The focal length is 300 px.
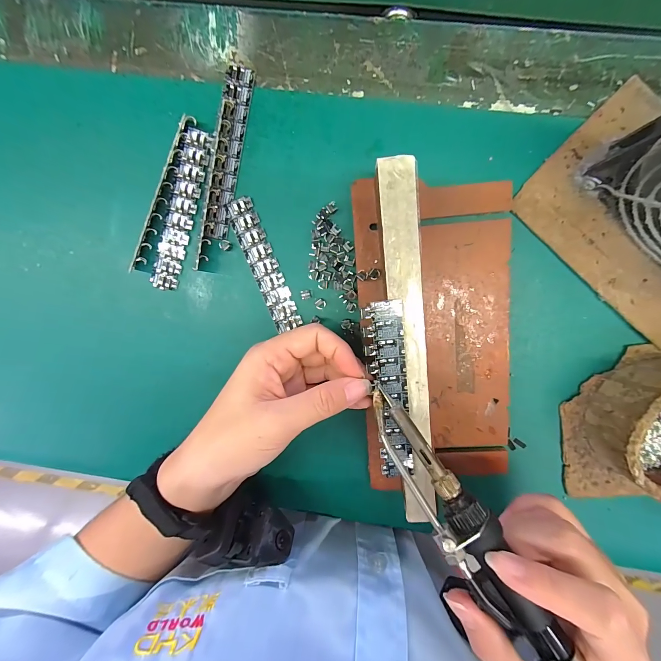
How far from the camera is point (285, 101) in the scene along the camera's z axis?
0.660ft

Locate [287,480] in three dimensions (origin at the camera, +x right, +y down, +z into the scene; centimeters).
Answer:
(-3.3, 11.6, 23.5)

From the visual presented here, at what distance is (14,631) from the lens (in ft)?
0.61

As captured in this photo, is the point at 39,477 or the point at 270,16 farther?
the point at 39,477

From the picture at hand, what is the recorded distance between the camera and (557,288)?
0.20m

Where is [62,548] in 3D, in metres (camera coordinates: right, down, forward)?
(-0.190, 0.155, 0.216)

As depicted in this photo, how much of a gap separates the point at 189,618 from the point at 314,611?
2.75 inches

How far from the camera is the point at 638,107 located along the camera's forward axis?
0.594 ft

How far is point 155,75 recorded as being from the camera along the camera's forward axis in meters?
0.21

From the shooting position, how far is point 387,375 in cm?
18.0

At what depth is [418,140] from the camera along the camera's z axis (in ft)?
0.65

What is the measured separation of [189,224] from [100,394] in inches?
46.02

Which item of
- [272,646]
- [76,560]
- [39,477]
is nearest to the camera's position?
[272,646]

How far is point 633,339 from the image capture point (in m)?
0.20

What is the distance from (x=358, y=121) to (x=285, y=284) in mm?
117

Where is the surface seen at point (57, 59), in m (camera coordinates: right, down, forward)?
(-0.188, -0.186, 0.209)

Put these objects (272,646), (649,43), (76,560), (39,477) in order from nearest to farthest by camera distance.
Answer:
(272,646) < (649,43) < (76,560) < (39,477)

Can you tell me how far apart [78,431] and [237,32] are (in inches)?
55.26

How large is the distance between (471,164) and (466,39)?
73mm

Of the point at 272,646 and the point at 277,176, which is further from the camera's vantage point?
the point at 277,176

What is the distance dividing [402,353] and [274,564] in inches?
5.97

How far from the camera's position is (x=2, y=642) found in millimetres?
178

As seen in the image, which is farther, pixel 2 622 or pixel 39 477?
pixel 39 477
